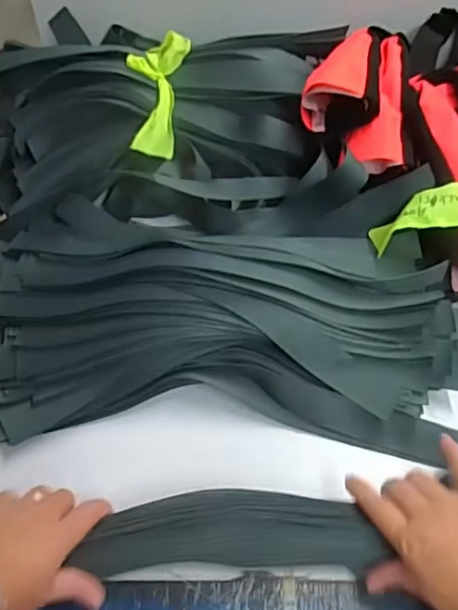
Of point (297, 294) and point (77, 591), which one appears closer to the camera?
point (77, 591)

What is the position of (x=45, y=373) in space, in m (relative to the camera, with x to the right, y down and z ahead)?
(-0.176, 0.066, 0.575)

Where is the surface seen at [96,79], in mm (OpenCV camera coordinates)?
(-160, -274, 734)

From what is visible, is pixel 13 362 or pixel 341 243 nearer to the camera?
pixel 13 362

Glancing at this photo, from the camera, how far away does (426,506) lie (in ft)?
1.460

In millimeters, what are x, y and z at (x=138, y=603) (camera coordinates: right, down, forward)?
(-74, 244, 481)

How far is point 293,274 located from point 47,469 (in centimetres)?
31.0

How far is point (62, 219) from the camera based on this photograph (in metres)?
0.700

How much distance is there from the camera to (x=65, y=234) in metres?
0.688

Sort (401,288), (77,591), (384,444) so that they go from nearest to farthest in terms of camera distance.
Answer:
(77,591) → (384,444) → (401,288)

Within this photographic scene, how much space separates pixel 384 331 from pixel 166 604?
31.6 centimetres

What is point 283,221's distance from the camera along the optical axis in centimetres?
67.6

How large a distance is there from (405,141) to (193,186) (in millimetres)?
253

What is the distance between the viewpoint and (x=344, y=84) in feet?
2.155

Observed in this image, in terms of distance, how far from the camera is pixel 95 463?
589 mm

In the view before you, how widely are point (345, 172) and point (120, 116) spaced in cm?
28.1

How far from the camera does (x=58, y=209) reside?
697mm

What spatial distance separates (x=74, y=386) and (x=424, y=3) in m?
0.673

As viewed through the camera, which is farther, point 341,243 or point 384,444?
point 341,243

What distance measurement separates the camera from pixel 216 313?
1.900 feet

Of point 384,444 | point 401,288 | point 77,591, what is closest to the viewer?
point 77,591

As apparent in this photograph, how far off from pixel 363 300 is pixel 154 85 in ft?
1.218

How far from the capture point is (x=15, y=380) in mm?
581
